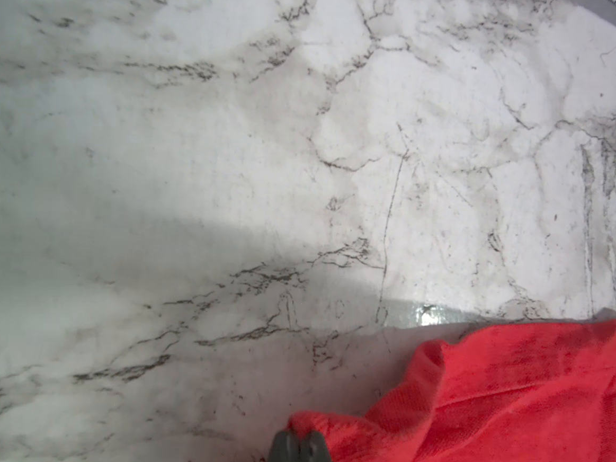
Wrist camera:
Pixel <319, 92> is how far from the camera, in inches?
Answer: 6.3 in.
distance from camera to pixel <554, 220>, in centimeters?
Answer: 23.4 cm.
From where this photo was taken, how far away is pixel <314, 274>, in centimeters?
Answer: 15.7 cm.
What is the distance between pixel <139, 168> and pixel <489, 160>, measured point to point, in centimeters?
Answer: 18.4 cm.
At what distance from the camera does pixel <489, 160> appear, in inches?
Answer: 8.2 in.
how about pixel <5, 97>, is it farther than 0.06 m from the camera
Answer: Yes.
